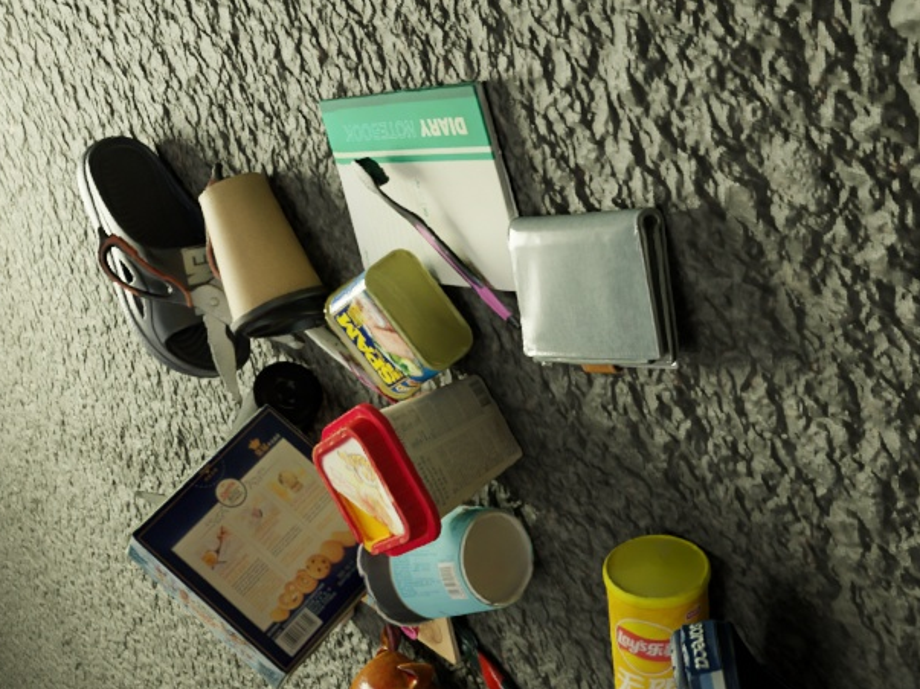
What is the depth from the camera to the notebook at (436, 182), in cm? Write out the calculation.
Opposite edges: (444, 85), (444, 285)
Real span across the view: about 14.8 cm
Apparent span = 285 - 85 = 200 px
Focal length: about 1400 px
Depth = focal length * real span / apparent span = 1400 * 14.8 / 200 = 103.6 cm
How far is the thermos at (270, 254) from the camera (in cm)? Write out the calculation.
Opposite edges: (240, 173), (287, 335)
Real span across the view: about 14.7 cm
Apparent span = sqrt((287 - 240)^2 + (335 - 173)^2) = 169 px
Depth = focal length * real span / apparent span = 1400 * 14.7 / 169 = 121.8 cm
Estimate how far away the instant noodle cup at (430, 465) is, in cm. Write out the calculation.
Opposite edges: (337, 506), (500, 411)
Real span across the view: about 14.7 cm
Apparent span = sqrt((500 - 337)^2 + (506 - 411)^2) = 189 px
Depth = focal length * real span / apparent span = 1400 * 14.7 / 189 = 108.9 cm
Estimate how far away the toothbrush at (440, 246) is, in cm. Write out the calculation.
Opposite edges: (357, 159), (512, 324)
Real span across the view: about 16.6 cm
Apparent span = sqrt((512 - 357)^2 + (324 - 159)^2) = 226 px
Depth = focal length * real span / apparent span = 1400 * 16.6 / 226 = 102.8 cm
